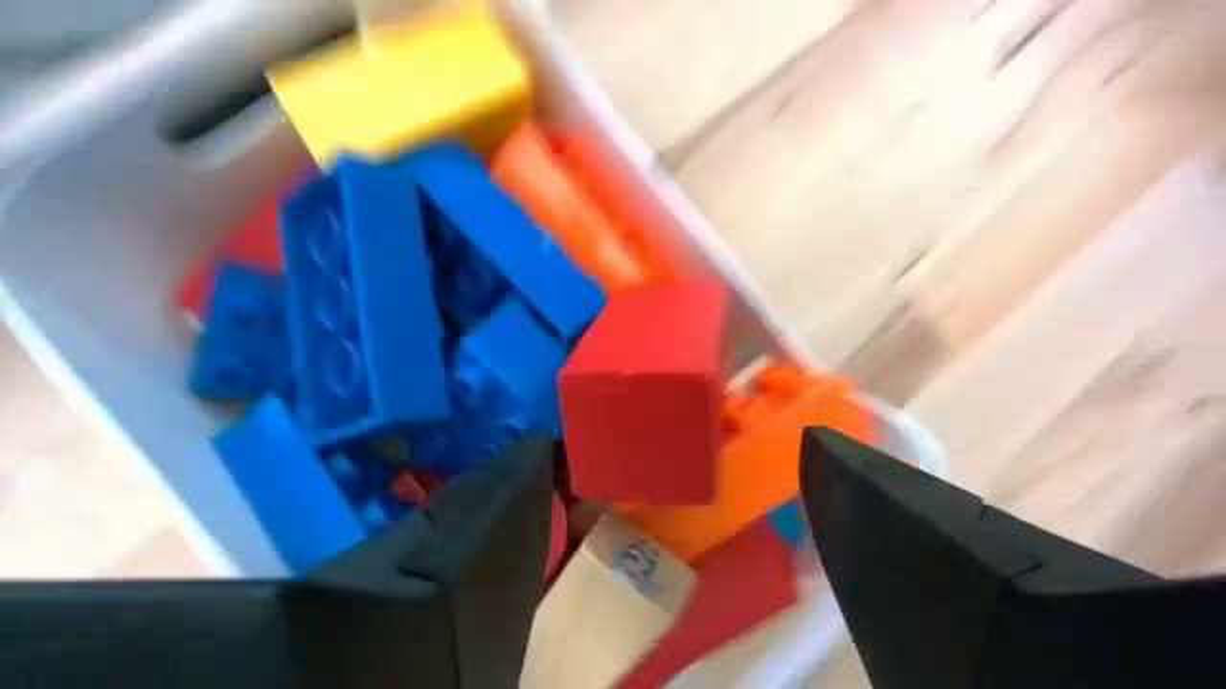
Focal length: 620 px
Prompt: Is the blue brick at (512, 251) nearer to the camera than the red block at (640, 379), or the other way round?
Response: The red block.

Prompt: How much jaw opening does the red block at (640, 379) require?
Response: Approx. 3.2 centimetres.

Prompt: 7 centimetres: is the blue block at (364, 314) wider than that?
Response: No.

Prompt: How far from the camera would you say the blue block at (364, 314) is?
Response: Approx. 13.5 centimetres.

